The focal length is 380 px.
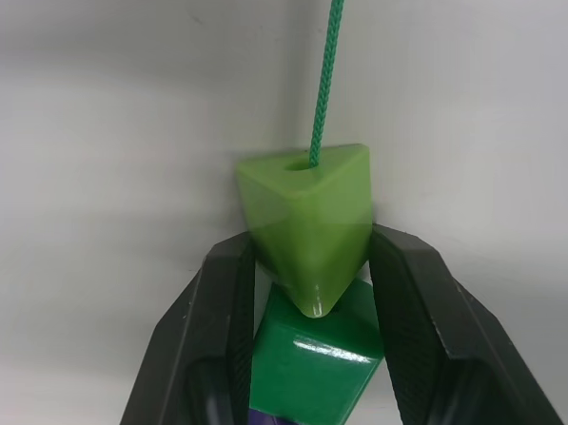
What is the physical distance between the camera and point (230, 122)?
9.0 centimetres

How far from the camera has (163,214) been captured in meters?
0.100

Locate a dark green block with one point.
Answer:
[316,370]

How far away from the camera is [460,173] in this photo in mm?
94

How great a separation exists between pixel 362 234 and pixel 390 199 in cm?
1.6

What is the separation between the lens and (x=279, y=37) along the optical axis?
82 mm

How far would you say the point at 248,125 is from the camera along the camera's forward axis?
0.297ft

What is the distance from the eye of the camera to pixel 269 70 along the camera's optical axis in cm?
8.5

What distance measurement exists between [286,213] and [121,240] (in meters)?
0.055

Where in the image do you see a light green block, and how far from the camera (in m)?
[306, 218], 0.073 m

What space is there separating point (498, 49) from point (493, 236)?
1.84 inches

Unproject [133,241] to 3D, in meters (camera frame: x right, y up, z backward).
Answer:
(-0.042, -0.008, -0.103)

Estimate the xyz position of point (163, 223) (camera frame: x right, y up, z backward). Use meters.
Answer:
(-0.033, -0.003, -0.101)

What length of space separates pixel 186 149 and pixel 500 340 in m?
0.077

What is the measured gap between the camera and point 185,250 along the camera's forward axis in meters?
0.104

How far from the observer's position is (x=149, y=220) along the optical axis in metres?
0.101
